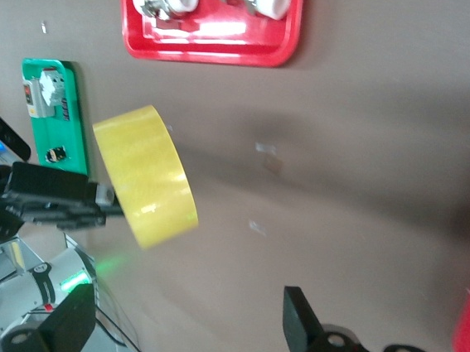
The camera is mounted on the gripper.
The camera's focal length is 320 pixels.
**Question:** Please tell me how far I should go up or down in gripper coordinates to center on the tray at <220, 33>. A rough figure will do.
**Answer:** Up 23 centimetres.

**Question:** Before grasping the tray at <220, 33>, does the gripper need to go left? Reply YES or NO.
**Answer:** NO.

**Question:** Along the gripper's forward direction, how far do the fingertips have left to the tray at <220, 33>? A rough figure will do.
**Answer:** 31 centimetres.

